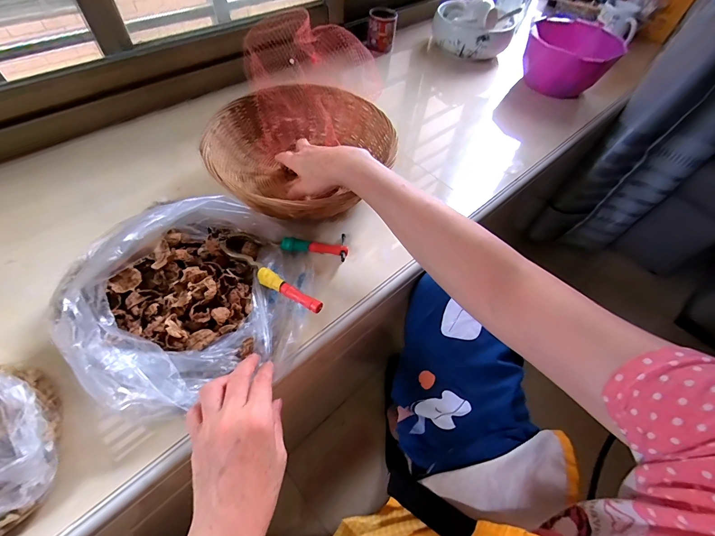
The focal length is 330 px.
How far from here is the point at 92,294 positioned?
0.305 m

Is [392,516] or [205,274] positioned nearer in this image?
[205,274]

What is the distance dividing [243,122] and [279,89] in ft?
0.254

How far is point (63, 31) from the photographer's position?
20.91 inches

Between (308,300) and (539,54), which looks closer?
(308,300)

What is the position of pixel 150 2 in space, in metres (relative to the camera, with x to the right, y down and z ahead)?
(-0.355, -0.457, 0.570)

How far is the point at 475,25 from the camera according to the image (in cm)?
80.8

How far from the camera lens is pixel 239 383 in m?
0.294

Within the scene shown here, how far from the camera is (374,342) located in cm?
86.1

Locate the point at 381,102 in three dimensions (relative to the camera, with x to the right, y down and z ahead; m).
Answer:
(0.103, -0.721, 1.443)

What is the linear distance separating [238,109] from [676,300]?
59.73 inches

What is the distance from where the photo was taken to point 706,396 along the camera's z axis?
0.643 feet

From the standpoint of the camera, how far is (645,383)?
21.7cm

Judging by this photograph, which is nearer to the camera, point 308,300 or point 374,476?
point 308,300

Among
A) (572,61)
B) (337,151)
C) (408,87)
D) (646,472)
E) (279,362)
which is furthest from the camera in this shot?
(408,87)

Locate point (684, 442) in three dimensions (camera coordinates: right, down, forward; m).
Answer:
(0.194, 0.104, 0.197)

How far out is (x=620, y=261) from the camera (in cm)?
116.9

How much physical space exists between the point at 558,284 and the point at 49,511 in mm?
486

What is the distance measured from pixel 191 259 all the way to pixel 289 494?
0.546m

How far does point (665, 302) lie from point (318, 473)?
133.4 centimetres

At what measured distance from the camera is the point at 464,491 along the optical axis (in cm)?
35.7

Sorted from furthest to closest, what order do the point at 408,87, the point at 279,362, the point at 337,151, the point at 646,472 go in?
1. the point at 408,87
2. the point at 337,151
3. the point at 279,362
4. the point at 646,472

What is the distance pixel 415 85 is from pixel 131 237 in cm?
127.7
